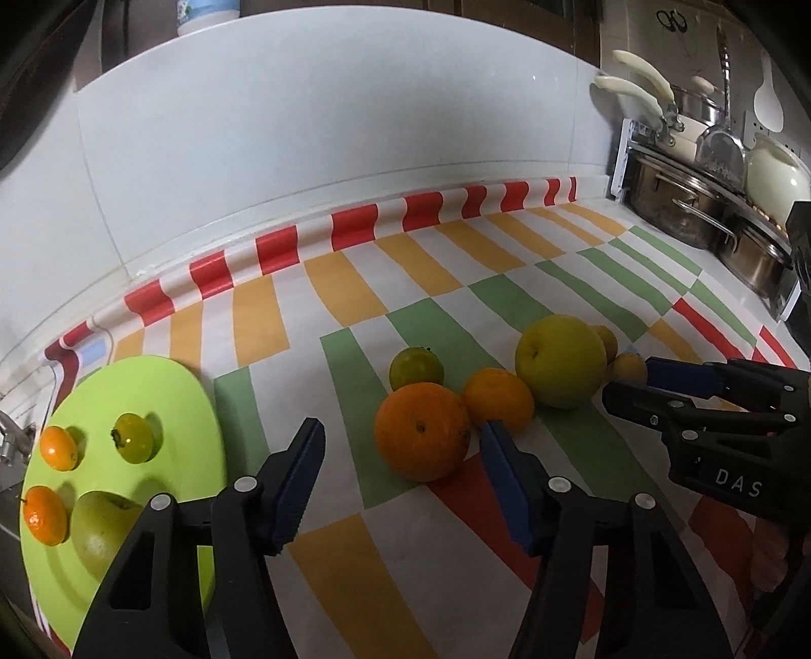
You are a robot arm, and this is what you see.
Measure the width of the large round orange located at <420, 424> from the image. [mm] 38
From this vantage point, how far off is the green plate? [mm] 155
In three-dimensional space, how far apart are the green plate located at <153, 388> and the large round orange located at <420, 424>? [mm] 174
